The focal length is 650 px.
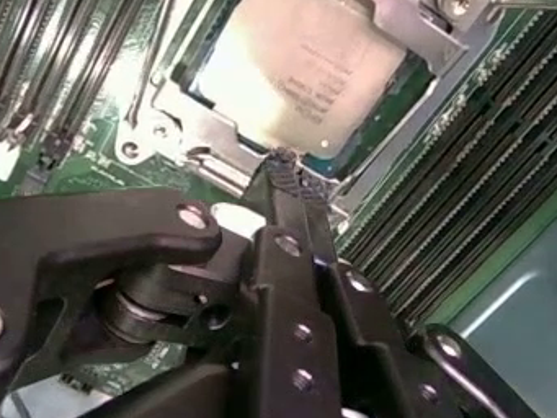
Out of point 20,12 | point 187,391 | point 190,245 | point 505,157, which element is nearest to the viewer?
point 187,391

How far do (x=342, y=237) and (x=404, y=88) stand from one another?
49 millimetres

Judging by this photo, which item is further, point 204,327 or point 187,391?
point 204,327

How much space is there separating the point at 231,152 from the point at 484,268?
88 millimetres

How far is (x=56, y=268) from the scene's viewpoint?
85 mm

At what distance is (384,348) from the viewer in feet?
0.34

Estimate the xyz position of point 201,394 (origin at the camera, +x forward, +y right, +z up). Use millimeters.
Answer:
(80, -10, -23)

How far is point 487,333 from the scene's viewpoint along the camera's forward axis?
0.20 meters

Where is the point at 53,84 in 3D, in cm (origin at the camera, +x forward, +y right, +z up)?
(17.6, -6.2, 3.4)

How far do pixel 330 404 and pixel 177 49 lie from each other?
0.12 m

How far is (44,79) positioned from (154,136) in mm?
33

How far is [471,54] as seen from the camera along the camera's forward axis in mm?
174

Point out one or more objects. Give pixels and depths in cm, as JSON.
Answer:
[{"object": "cpu", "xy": [303, 64], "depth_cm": 17.0}]

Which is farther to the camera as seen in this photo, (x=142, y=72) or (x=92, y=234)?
(x=142, y=72)

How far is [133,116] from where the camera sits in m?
0.18

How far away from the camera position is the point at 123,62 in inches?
6.89

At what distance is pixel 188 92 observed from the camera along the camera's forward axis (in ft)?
0.57

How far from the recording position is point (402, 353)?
4.08 inches
